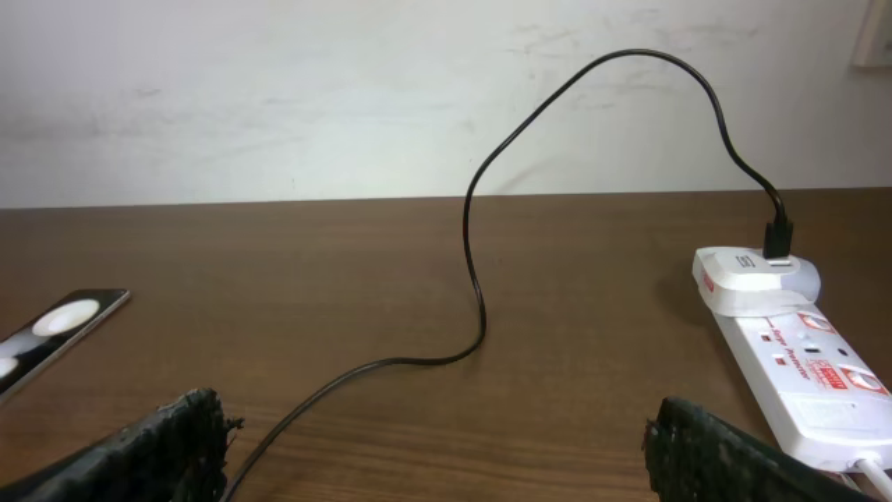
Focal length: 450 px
In the left-right direction, how far is the white adapter at 823,395 from the fingers, in cm? Reply in plain English. Answer: The side offset from the fingertips to the white adapter at 823,395 works out to 22.0 centimetres to the right.
how far do the fingers have to go forward to get to the white adapter at 823,395
[cm] Reply in plain English. Answer: Counting only the direction the gripper points, the white adapter at 823,395 is ahead of the jaw tips by 13.1 centimetres.
